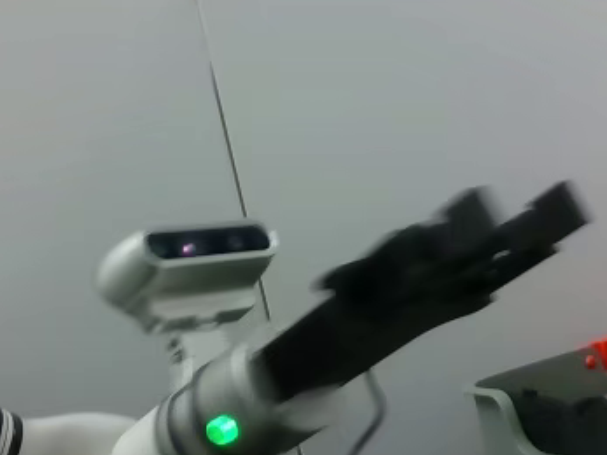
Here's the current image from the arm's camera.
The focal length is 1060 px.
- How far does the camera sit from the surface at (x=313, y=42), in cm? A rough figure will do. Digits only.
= 85
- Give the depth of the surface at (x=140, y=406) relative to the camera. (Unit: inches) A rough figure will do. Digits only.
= 32
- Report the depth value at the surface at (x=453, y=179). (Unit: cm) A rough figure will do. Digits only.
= 87
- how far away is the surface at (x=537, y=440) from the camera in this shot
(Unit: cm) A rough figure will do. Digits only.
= 64
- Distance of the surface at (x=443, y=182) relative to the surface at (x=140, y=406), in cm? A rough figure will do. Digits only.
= 30
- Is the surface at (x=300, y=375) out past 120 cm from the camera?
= No.
